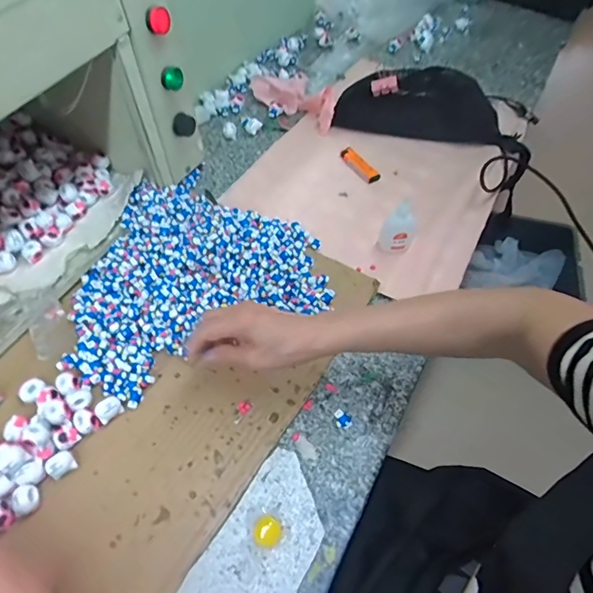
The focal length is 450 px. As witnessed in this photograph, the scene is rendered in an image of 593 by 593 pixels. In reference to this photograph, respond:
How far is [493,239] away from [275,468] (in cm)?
123.6

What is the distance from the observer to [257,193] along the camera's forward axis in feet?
2.420

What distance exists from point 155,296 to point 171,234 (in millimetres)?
89

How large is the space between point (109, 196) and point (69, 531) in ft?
1.410

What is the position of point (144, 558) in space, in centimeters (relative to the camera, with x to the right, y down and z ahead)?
(-13.8, 23.7, 40.4)

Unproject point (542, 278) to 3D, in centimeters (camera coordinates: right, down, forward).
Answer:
(76.8, -5.6, 139.3)

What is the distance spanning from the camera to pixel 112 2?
47.8 cm

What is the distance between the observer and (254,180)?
0.743 metres

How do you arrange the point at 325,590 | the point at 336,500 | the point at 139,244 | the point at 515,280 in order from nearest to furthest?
the point at 325,590 < the point at 336,500 < the point at 139,244 < the point at 515,280

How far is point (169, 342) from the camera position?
0.518 m

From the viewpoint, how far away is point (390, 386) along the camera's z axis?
20.23 inches

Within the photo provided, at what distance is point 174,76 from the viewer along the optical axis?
582 millimetres

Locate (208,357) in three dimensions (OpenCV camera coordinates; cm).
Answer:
(-8.8, 6.0, 44.5)

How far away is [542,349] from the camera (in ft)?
1.265

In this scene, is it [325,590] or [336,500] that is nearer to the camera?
[325,590]

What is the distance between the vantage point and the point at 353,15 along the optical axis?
1.117 m

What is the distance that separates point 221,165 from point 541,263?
106.2cm

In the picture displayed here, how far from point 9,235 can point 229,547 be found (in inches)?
18.13

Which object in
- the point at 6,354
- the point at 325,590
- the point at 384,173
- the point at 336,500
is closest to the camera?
the point at 325,590

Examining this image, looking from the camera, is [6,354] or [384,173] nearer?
[6,354]

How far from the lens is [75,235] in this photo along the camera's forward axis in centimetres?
60.1

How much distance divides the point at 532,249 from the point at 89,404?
1.380m

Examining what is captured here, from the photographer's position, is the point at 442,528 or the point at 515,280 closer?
the point at 442,528
